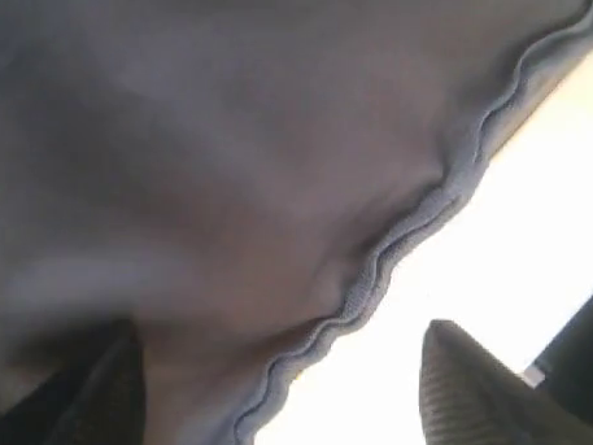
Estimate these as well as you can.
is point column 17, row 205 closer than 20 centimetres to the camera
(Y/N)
Y

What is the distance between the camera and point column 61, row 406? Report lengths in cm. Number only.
8.6

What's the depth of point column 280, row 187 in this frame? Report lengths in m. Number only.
0.127

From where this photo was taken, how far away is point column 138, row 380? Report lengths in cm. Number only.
11.3

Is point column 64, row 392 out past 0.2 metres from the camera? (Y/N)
N

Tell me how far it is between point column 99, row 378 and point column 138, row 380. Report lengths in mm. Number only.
20

